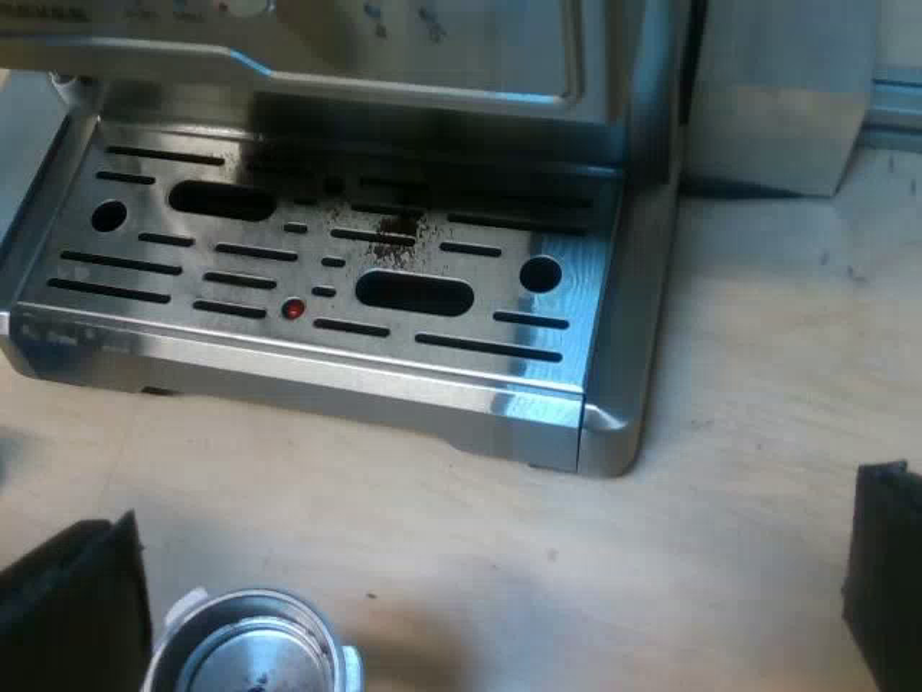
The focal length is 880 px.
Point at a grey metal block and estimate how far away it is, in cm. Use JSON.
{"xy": [778, 103], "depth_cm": 40.2}
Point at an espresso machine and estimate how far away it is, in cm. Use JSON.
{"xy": [634, 260], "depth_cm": 39.8}
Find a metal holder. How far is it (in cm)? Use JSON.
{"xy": [252, 656], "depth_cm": 28.0}
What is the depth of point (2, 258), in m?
0.45
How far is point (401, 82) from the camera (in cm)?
22.5
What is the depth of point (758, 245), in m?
0.45
